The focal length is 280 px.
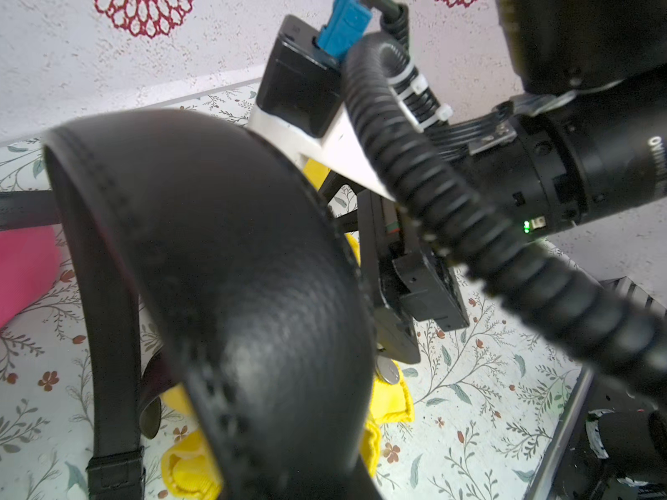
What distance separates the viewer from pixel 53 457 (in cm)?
21.4

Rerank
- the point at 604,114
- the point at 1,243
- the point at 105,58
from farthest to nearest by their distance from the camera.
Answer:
the point at 105,58, the point at 1,243, the point at 604,114

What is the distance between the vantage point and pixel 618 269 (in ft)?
1.858

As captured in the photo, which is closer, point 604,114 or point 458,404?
point 604,114

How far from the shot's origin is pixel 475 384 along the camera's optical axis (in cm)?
37.0

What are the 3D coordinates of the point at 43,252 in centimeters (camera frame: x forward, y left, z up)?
(25.1, 29.4, -0.2)

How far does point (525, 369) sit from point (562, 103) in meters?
0.384

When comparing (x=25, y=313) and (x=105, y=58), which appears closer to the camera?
(x=25, y=313)

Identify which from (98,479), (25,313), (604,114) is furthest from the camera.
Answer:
(25,313)

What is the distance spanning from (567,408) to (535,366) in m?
0.054

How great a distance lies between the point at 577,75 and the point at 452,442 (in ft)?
1.112

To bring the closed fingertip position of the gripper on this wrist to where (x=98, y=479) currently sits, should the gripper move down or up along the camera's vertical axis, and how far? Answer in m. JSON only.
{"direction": "down", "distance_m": 0.118}

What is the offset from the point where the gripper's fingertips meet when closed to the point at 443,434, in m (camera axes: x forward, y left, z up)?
(0.232, -0.130, -0.141)

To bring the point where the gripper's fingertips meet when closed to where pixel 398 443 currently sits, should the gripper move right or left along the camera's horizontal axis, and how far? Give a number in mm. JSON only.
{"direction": "right", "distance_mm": 77}

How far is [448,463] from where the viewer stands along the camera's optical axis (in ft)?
1.029

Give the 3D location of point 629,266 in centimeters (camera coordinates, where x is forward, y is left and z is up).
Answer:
(55.5, -51.3, -2.7)

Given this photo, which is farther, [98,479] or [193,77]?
[193,77]

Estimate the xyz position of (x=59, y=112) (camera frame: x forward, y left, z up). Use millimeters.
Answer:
(376, 415, 196)

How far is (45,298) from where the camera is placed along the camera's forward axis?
0.264m

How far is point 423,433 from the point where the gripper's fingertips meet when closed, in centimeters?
28.5

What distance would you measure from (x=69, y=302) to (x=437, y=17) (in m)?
0.753

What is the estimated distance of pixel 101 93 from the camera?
1.317 ft

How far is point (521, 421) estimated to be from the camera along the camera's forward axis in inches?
14.34

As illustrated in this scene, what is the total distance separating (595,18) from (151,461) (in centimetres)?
37.0

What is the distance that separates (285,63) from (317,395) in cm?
10.2

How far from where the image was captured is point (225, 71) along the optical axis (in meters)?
0.529

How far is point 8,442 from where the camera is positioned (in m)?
0.208
